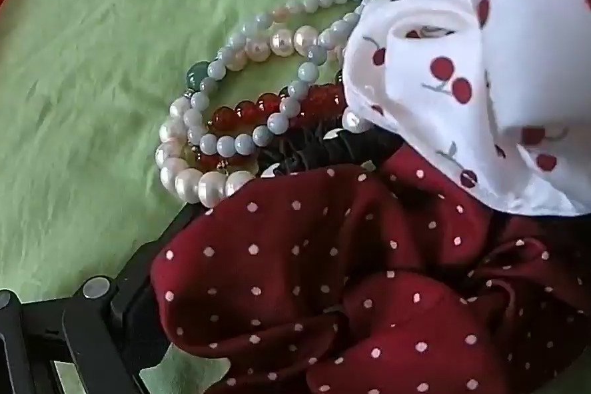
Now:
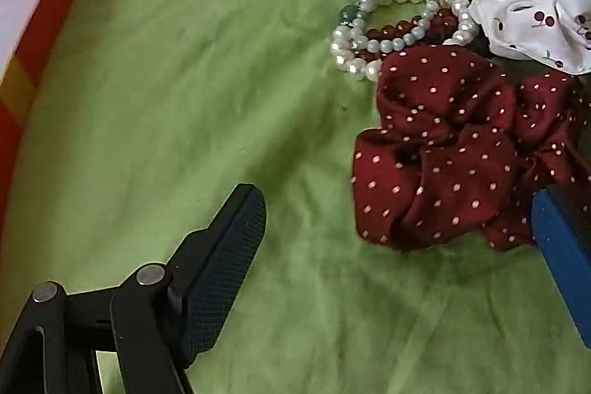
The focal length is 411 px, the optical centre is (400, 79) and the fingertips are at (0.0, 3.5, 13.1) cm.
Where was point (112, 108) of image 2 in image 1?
out of view
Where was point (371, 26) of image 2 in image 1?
[221, 103]
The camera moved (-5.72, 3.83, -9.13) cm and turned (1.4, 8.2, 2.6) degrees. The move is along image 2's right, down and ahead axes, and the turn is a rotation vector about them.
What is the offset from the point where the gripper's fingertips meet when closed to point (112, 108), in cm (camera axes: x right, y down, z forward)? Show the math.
In image 1: out of view, so can't triangulate
Estimated depth ≈ 15.8 cm
Right of the camera ≈ -13.6 cm
Down from the camera ≈ 1.3 cm
Offset = (right, down, depth) − fingertips = (-13.6, 1.3, 15.8) − (0.0, 3.5, 13.1) = (-13.6, -2.2, 2.7) cm
Would the fingertips close on that exact spot? no
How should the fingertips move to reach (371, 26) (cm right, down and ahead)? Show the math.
In image 1: (221, 103)
Lens distortion: large, but it mostly cancels out here
Without the rotation = (221, 103) rotated by (-1.4, -8.2, -2.6) degrees = (147, 126)
Disparity in x = 147 − 371 = -224 px
Pixels from centre = 147 − 400 = -253 px
Depth = (focal length × move right − pixels from centre × move ahead) ÷ disparity = (411 × (-5.72) − (-253) × (-9.13)) ÷ (-224) = (-2350.92 − 2309.89) ÷ (-224) = -4660.81 ÷ (-224) = 20.8 cm
Right of the camera = (x − centre x) × depth ÷ focal length = (371 − 400) × 20.8 ÷ 411 = -1.5 cm
Down from the camera = (y − centre y) × depth ÷ focal length = (26 − 79) × 20.8 ÷ 411 = -2.7 cm
Offset = (right, down, depth) − fingertips = (-1.5, -2.7, 20.8) − (0.0, 3.5, 13.1) = (-1.5, -6.2, 7.7) cm
Would the fingertips close on that exact spot? no
